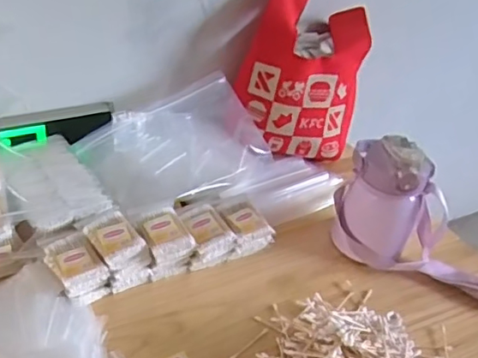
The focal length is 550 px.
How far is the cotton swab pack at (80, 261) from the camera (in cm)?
71.3
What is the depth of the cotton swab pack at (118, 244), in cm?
71.6
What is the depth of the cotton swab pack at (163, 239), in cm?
72.9
